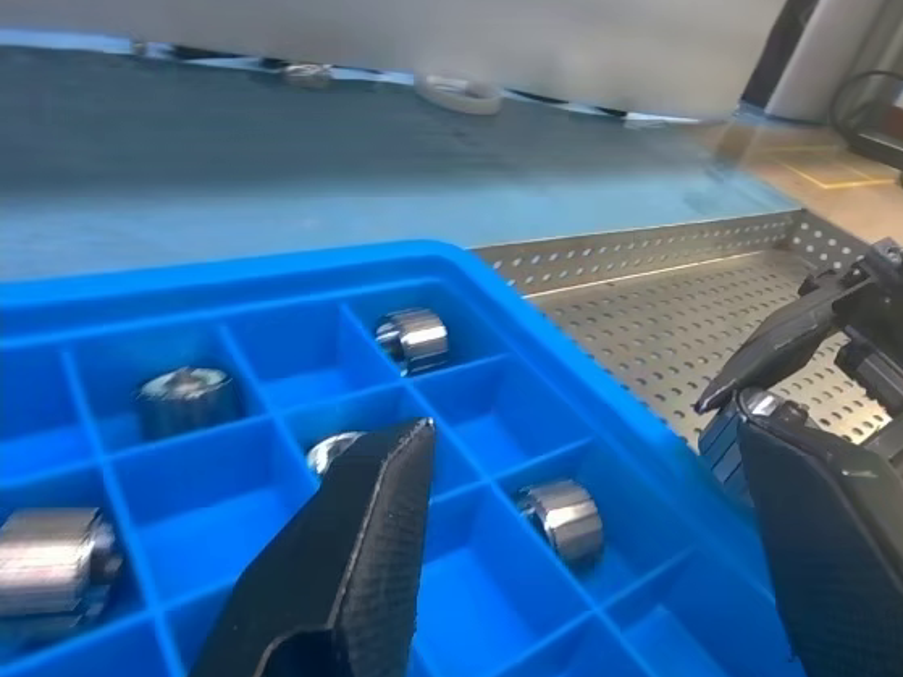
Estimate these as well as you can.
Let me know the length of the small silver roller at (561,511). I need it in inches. 1.3 inches
